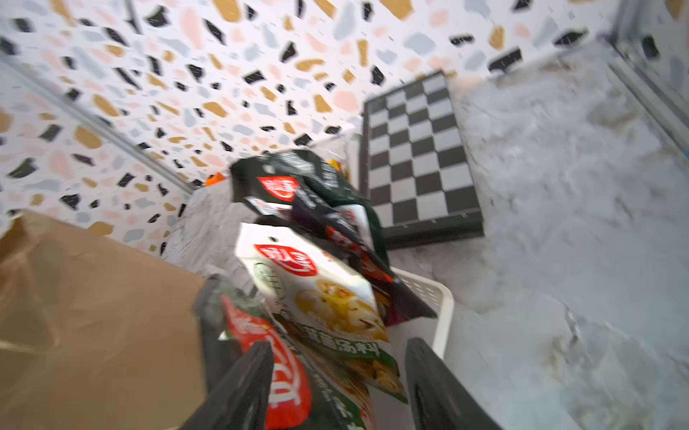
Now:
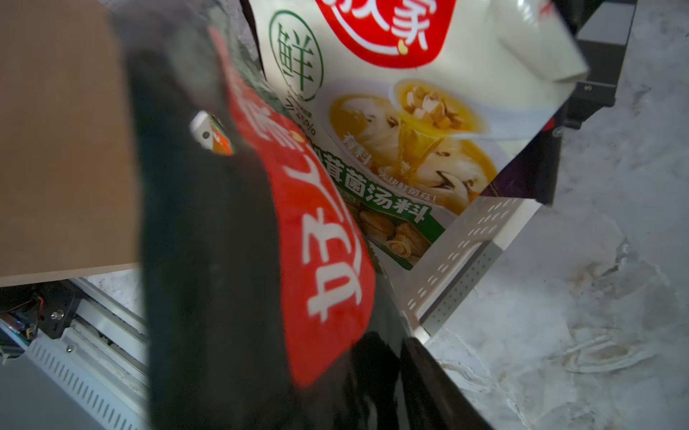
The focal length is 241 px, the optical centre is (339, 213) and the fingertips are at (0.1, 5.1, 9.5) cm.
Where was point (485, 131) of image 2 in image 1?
[358, 294]
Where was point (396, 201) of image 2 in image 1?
[355, 345]
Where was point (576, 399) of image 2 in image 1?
out of view
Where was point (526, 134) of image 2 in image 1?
[369, 294]
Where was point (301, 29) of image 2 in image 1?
[267, 268]
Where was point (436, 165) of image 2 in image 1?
[355, 316]
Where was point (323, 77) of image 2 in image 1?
[284, 286]
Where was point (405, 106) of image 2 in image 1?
[323, 291]
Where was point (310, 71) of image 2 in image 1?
[278, 284]
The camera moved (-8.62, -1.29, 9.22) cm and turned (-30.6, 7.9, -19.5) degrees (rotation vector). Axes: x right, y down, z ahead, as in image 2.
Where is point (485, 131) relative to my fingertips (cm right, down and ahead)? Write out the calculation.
Match in image 1: (358, 294)
Lens distortion: small
With the camera's turn undone = (358, 294) rotated by (30.6, -7.9, 19.5) degrees = (319, 160)
Shift in x = 319 - 485 = -166 px
Pixels from centre = 319 - 339 = -20 px
Depth = (focal length × move right - pixels from centre × move ahead) / shift = (241 × (-8.62) - (-20) × 9.22) / (-166) = (-2077.42 - (-184.4)) / (-166) = -1893.02 / (-166) = 11.4 cm
Right of the camera ≈ 6.9 cm
Down from the camera ≈ -3.6 cm
From the fingertips = (right, down, depth) - fingertips = (6.9, -3.6, 11.4) - (0.1, 5.1, 9.5) = (6.8, -8.7, 1.9) cm
Between the fingers? no
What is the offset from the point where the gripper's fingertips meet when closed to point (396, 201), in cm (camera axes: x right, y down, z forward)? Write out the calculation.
Match in image 1: (355, 345)
Lens distortion: small
With the camera's turn undone = (355, 345) rotated by (30.6, -7.9, 19.5) degrees = (302, 200)
Shift in x = 302 - 396 = -94 px
Pixels from centre = 302 - 339 = -37 px
Depth = (focal length × move right - pixels from centre × move ahead) / shift = (241 × (-8.62) - (-37) × 9.22) / (-94) = (-2077.42 - (-341.14)) / (-94) = -1736.28 / (-94) = 18.5 cm
Right of the camera = (x - centre x) × depth / focal length = (396 - 339) × 18.5 / 241 = 4.4 cm
Down from the camera = (y - centre y) × depth / focal length = (201 - 213) × 18.5 / 241 = -0.9 cm
From the fingertips = (right, down, depth) - fingertips = (4.4, -0.9, 18.5) - (0.1, 5.1, 9.5) = (4.3, -6.0, 9.0) cm
Between the fingers? no
